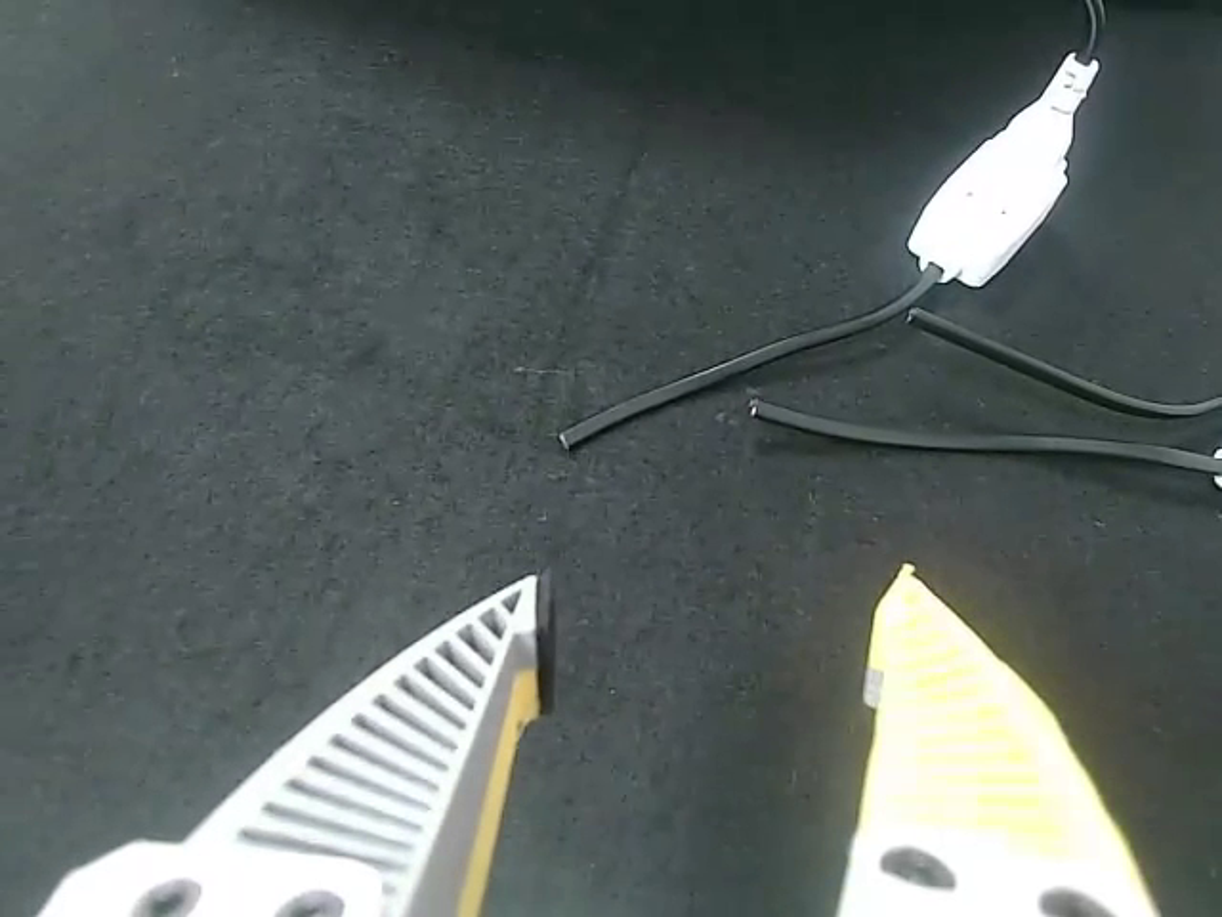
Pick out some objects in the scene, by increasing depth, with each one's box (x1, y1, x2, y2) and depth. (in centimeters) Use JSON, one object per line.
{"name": "black cable", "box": [909, 308, 1222, 418], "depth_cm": 25.1}
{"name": "white plastic connector", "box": [909, 55, 1100, 287], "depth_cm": 26.4}

